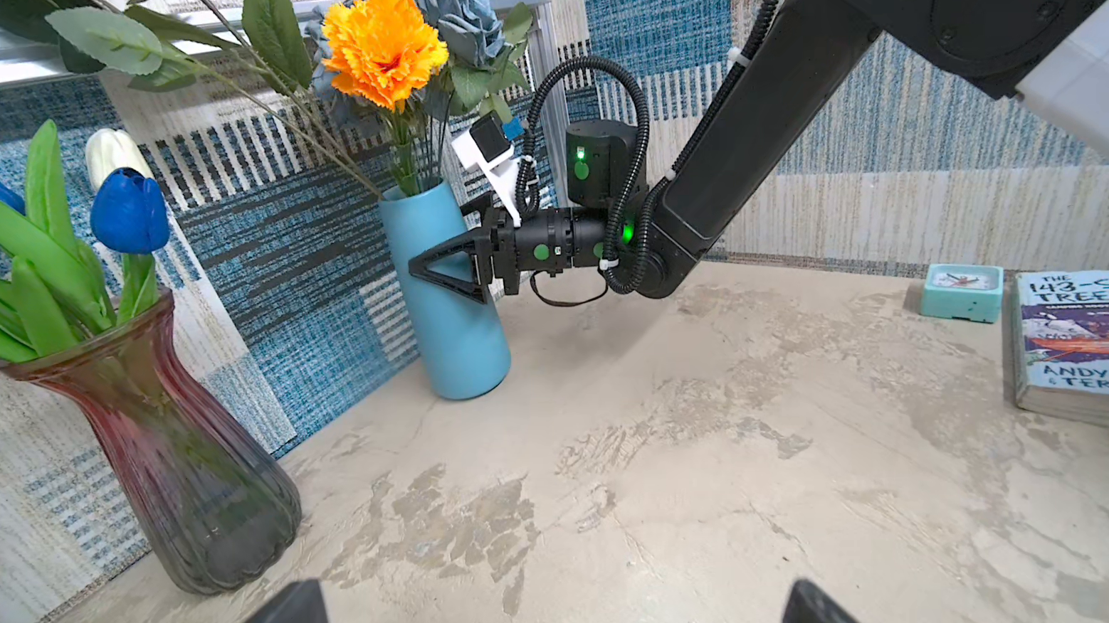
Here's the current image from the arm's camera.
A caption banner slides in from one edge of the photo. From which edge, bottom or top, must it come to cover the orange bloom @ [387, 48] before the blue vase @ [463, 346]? Top
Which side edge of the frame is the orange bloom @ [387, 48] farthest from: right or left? Right
